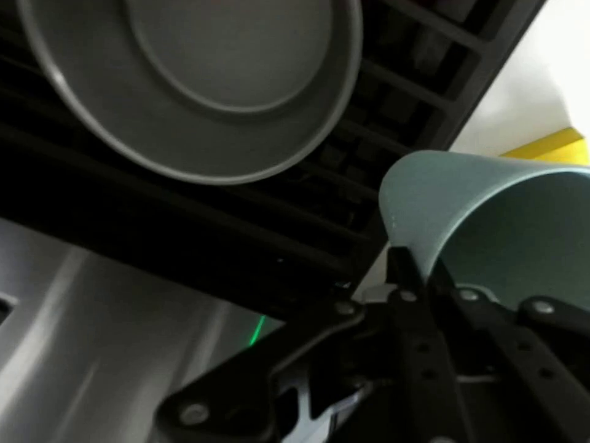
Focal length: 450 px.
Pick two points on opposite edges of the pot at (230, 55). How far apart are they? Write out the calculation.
Actual span ≈ 17.7 cm
Edges: (56, 92), (351, 92)
Apparent span = 351 - 56 = 295 px
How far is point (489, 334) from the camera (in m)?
0.102
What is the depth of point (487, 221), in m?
0.233
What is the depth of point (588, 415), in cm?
7.5
